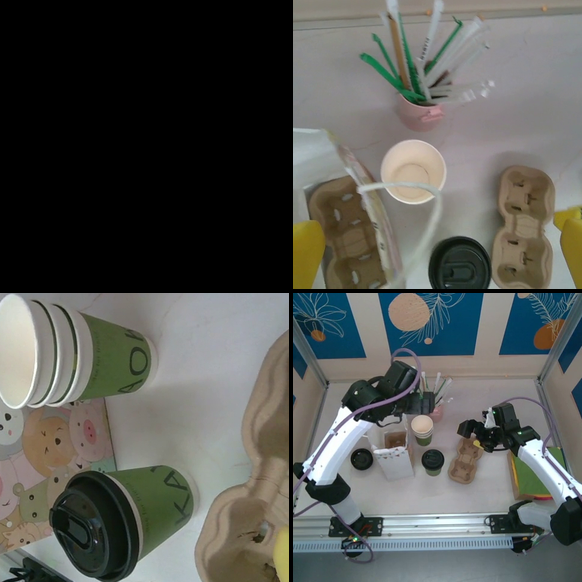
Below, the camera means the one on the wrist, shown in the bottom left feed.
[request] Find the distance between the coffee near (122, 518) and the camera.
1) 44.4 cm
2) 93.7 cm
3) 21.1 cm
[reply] 3
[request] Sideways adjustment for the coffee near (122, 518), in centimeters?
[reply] Left by 0.4 cm.
